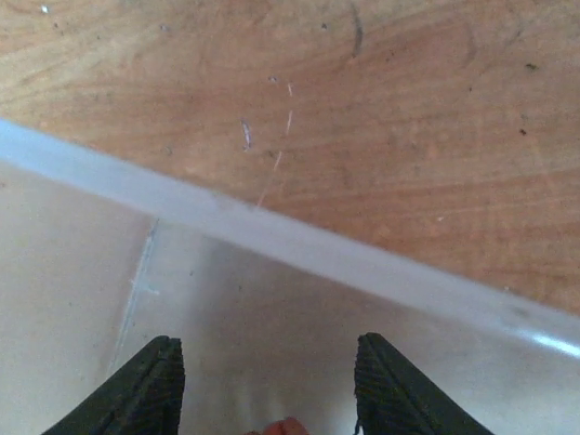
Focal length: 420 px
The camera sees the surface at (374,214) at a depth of 4 inches.
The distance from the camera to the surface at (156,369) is 3 inches.
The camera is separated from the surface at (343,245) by 4 inches.
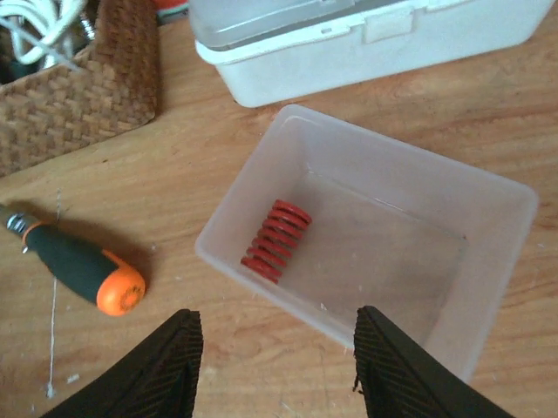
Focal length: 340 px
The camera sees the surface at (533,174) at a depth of 9 inches.
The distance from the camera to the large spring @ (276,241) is 9 inches.
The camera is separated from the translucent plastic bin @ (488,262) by 7 inches.
